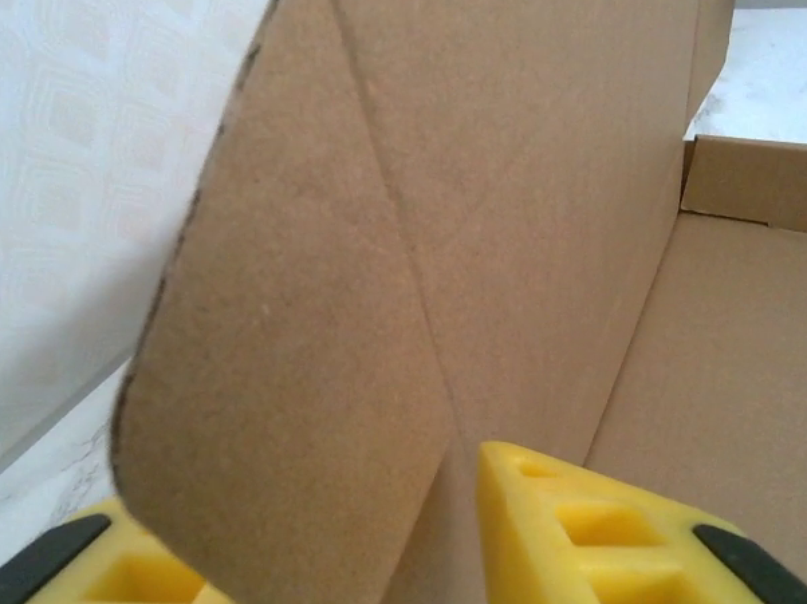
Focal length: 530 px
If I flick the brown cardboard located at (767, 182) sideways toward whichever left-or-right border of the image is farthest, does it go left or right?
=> Left
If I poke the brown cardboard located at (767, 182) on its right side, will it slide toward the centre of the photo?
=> Yes
